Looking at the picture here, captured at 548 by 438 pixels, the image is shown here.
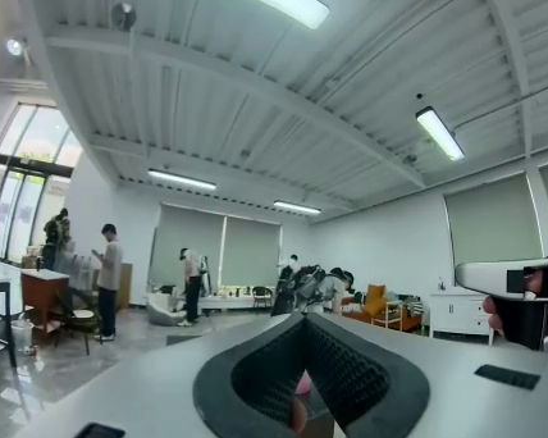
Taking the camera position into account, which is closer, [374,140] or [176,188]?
[374,140]

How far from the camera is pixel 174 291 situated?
4435 millimetres

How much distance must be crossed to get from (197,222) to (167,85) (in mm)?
3782

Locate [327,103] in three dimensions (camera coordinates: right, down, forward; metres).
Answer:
(0.551, -1.283, 1.873)

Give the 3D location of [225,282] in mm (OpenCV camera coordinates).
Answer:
(-1340, 1733, 5202)

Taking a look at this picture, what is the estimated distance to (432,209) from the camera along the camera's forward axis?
3.058 m

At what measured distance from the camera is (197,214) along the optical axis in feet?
16.946

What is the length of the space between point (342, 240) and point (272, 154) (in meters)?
3.229

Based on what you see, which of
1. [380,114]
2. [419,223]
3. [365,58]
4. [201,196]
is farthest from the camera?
[201,196]

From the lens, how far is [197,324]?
11.589 feet

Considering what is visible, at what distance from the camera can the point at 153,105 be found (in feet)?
6.787

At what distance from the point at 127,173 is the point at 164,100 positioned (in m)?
3.002

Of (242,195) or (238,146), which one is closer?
(238,146)

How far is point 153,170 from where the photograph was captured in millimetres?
3073

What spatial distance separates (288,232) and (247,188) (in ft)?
7.409

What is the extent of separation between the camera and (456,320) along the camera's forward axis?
1.948 meters

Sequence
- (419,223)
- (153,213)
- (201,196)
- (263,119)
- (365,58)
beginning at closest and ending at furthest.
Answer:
1. (365,58)
2. (263,119)
3. (419,223)
4. (153,213)
5. (201,196)

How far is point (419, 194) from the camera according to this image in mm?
3330

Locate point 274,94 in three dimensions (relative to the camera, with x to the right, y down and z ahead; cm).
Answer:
(-2.4, -119.9, 167.3)

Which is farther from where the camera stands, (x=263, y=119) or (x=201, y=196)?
(x=201, y=196)

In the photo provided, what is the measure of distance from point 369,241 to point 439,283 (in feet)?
6.404

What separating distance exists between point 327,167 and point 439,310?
309.3cm

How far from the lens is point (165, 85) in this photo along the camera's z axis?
1782 mm
